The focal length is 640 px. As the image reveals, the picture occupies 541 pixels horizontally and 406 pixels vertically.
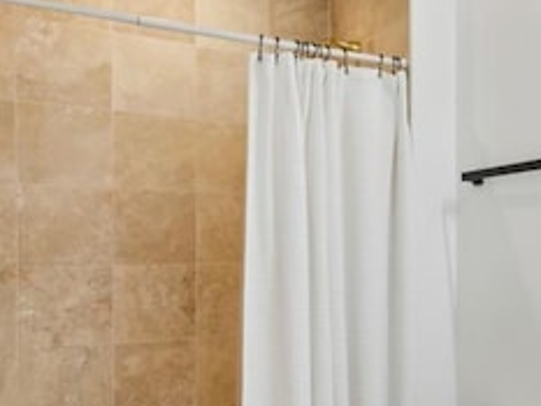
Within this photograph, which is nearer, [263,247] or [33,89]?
[263,247]

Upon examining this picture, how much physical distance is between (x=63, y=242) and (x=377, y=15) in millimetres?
1420

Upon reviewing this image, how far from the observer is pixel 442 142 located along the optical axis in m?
2.19

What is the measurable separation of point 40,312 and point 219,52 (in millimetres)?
1184

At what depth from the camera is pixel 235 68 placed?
2801 mm

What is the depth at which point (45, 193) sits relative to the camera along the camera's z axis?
257 cm

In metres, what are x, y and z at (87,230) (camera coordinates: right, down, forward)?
(-0.63, 0.11, 2.61)

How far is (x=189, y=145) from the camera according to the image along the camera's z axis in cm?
273

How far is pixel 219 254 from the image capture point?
2.75 m

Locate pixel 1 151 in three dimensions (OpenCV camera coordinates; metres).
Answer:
(-0.87, -0.17, 2.54)

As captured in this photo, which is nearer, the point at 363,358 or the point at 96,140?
the point at 363,358

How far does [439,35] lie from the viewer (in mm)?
2196

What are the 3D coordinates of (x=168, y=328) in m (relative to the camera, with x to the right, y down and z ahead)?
(-0.36, 0.49, 2.67)

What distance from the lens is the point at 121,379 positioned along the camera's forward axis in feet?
8.62

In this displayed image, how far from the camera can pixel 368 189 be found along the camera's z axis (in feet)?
6.93

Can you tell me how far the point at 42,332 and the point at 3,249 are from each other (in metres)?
0.32

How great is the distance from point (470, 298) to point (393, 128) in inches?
25.0

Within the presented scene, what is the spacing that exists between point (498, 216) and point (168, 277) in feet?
4.41

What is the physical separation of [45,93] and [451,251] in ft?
5.09

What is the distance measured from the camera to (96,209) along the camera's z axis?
8.59ft

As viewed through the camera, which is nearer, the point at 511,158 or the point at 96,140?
the point at 511,158
